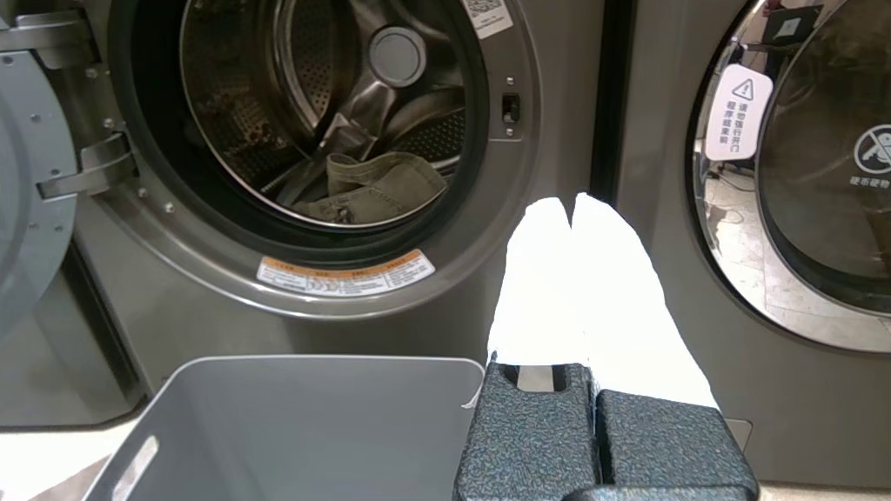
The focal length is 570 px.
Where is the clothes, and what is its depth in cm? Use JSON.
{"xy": [373, 187], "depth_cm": 86.9}
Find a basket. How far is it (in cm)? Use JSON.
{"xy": [312, 418], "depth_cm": 74.9}
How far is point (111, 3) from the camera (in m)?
0.639
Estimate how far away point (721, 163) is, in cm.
62.4
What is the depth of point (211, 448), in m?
0.730
